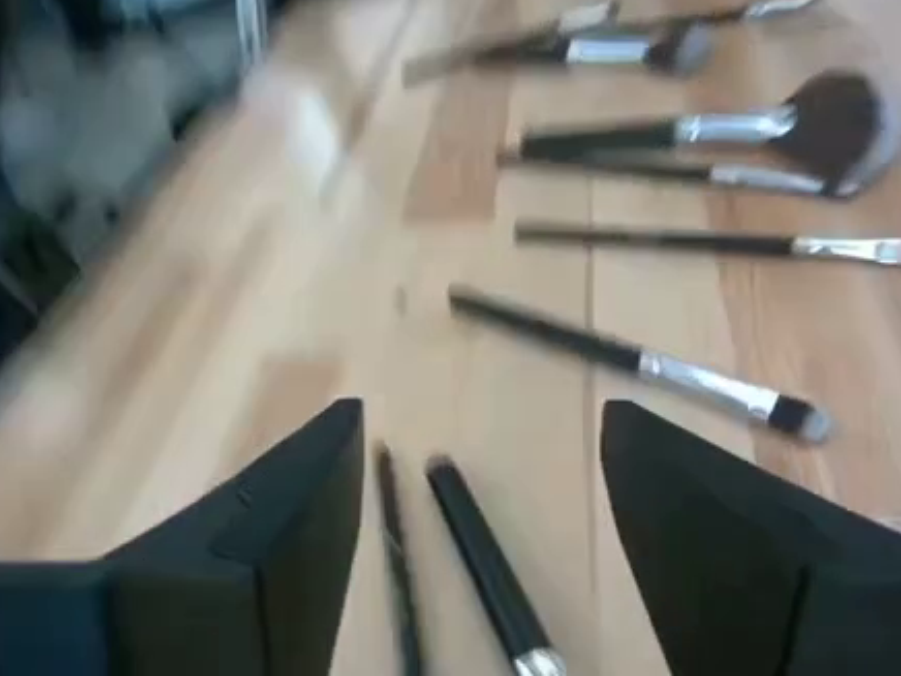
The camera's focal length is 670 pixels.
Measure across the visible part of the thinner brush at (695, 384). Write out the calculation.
Physical span: about 13.4 cm
Opposite edges: (451, 303), (830, 429)
Span in pixels = sqrt((830 - 451)^2 + (429 - 303)^2) = 399 px
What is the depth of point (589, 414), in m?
0.21
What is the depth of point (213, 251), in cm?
35.2
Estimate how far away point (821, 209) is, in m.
0.24
